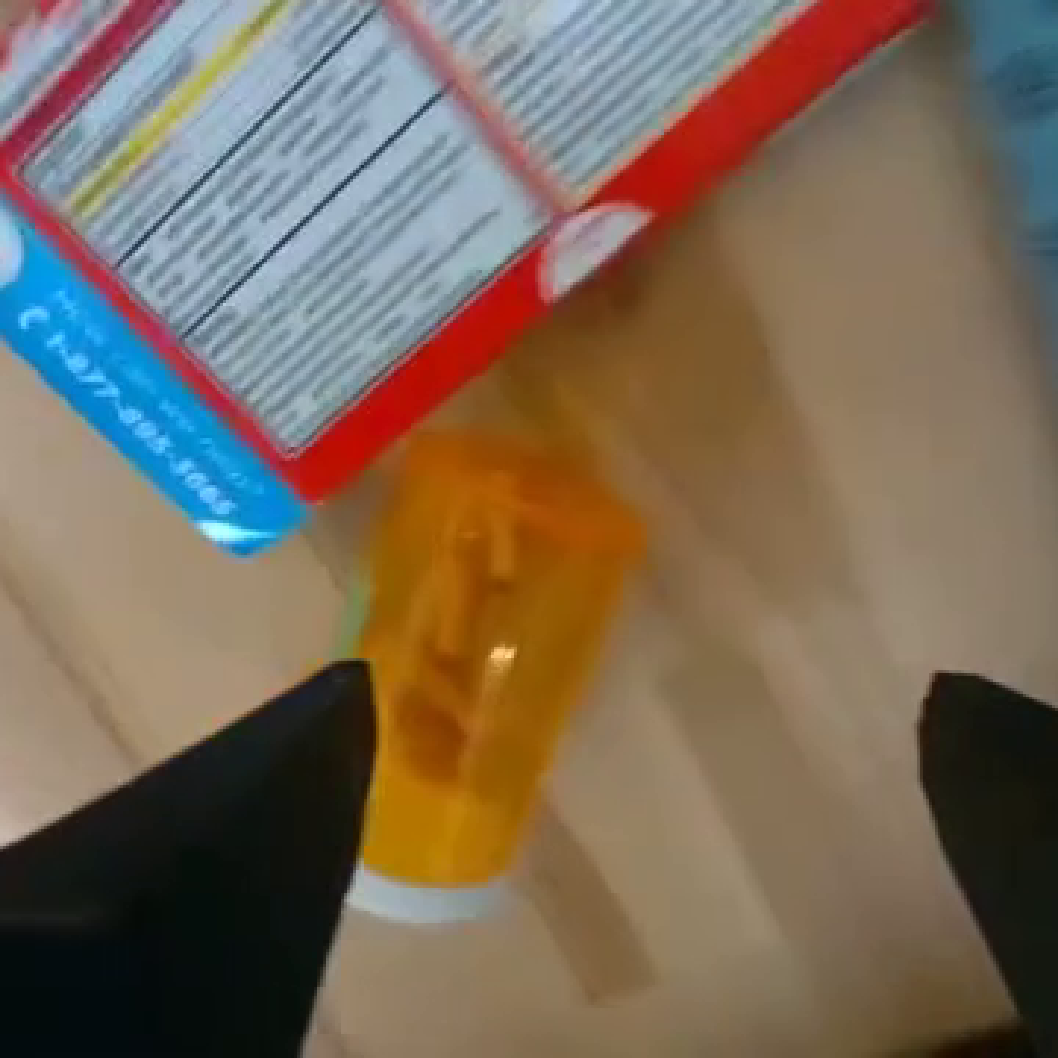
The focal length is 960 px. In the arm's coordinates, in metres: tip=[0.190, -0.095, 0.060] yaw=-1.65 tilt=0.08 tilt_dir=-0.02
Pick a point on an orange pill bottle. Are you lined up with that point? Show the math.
Orange pill bottle: at (465, 706)
Spot straight below the gripper: (626, 583)
Error right in the image ≈ -0.025 m
Error up in the image ≈ -0.016 m
Image right, in the arm's axes = (cos(yaw), sin(yaw)) = (cos(-1.65), sin(-1.65)) = (-0.079, -0.997)
Image up, in the arm's axes = (-sin(yaw), cos(yaw)) = (0.997, -0.079)
Move = error right · image right + error up · image up = -0.025 · (-0.079, -0.997) + (-0.016) · (0.997, -0.079) = (-0.014, 0.026) m
Target = tip + move = (0.190, -0.095) + (-0.014, 0.026) = (0.176, -0.069) m
Distance to move = √((-0.014)² + 0.026²) = 0.030 m
Lined up (within 0.02 m)? 0.030 ≥ 0.02, so no
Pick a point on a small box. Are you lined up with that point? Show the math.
Small box: at (374, 204)
Spot straight below the gripper: (626, 583)
Error right in the image ≈ -0.036 m
Error up in the image ≈ 0.057 m
Image right, in the arm's axes = (cos(yaw), sin(yaw)) = (cos(-1.65), sin(-1.65)) = (-0.079, -0.997)
Image up, in the arm's axes = (-sin(yaw), cos(yaw)) = (0.997, -0.079)
Move = error right · image right + error up · image up = -0.036 · (-0.079, -0.997) + 0.057 · (0.997, -0.079) = (0.060, 0.031) m
Target = tip + move = (0.190, -0.095) + (0.060, 0.031) = (0.250, -0.064) m
Distance to move = √(0.060² + 0.031²) = 0.068 m
Lined up (within 0.02 m)? 0.068 ≥ 0.02, so no
